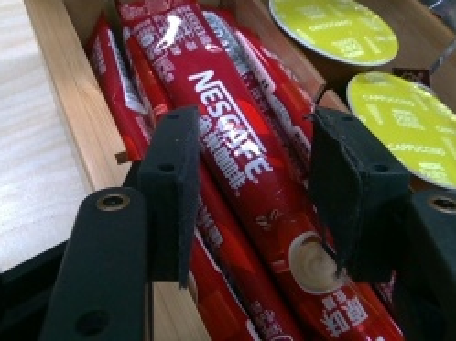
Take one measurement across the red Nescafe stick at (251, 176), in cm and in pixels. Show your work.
True size ≈ 1.7 cm
Edge pixels: (226, 192), (281, 159)
Size in the image = √((281 − 226)² + (192 − 159)²) = 64 px
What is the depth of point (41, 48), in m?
0.126
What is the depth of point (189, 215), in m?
0.077
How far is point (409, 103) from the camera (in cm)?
14.0
